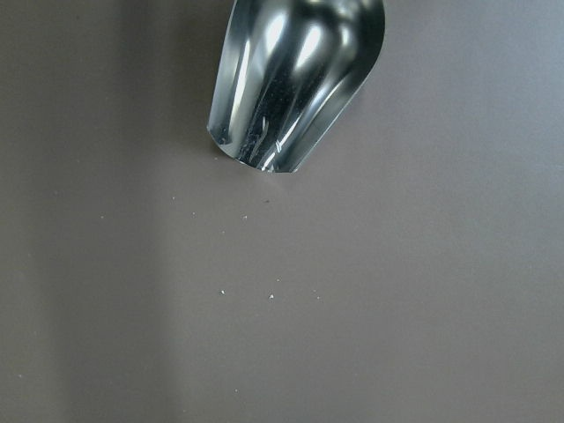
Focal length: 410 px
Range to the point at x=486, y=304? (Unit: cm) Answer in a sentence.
From where the picture was taken, the point at x=486, y=304 is about 34.7 centimeters away.

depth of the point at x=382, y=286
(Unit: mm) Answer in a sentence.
Along the camera's viewing axis, the point at x=382, y=286 is 334 millimeters out.

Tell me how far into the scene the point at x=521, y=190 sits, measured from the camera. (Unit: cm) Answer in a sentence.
The point at x=521, y=190 has a depth from the camera of 33.2 centimeters.

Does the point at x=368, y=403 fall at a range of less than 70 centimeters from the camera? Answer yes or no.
Yes

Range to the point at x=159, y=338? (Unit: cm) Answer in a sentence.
The distance between the lens and the point at x=159, y=338 is 32.3 centimeters.

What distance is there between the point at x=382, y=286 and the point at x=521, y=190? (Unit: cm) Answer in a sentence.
The segment joining the point at x=382, y=286 and the point at x=521, y=190 has a length of 13.8 centimeters.

